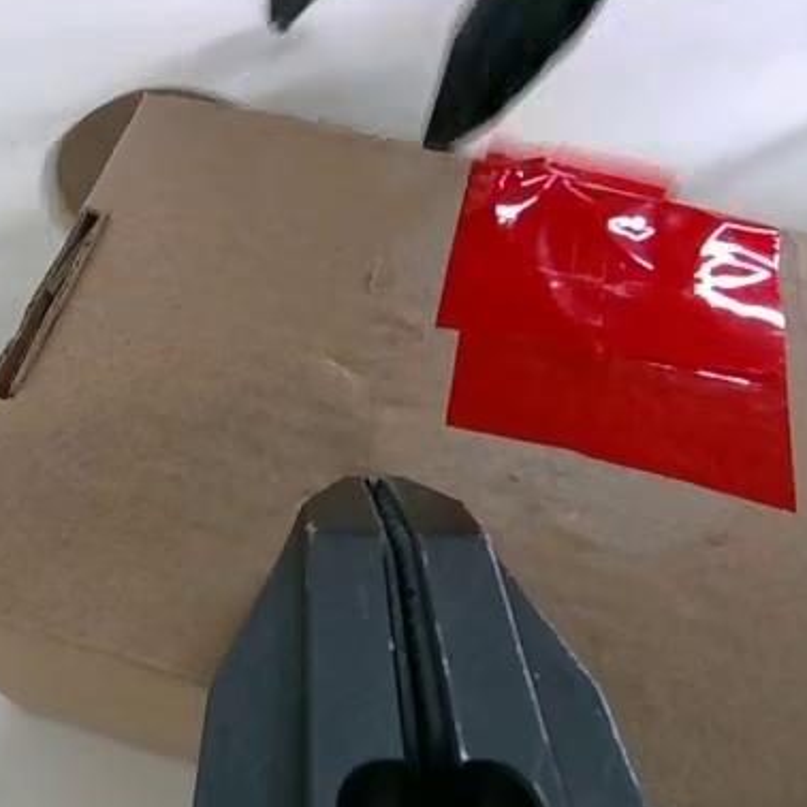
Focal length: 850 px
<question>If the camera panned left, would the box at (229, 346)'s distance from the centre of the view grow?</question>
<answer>no</answer>
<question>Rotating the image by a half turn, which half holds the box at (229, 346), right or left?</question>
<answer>right</answer>
